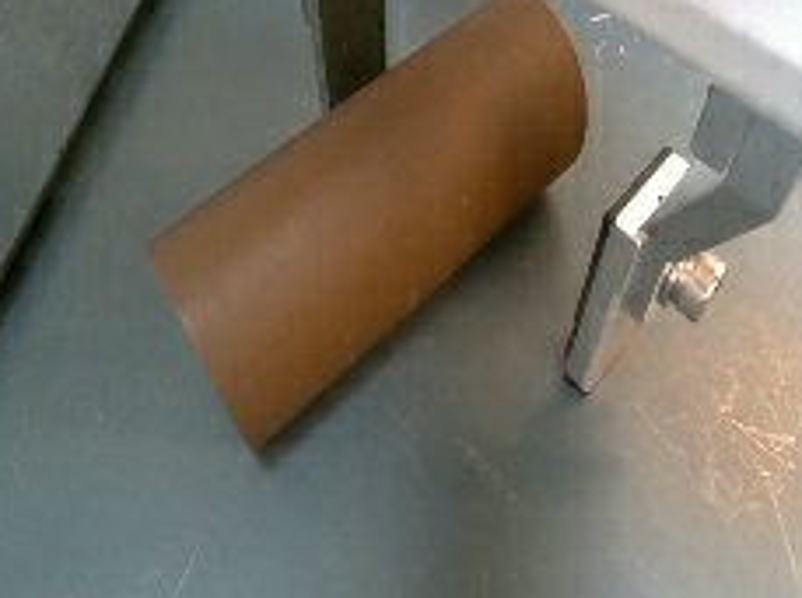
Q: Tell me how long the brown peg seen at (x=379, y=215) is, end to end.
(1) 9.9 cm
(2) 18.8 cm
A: 1
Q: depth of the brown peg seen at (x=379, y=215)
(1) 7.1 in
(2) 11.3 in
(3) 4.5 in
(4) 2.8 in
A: 3
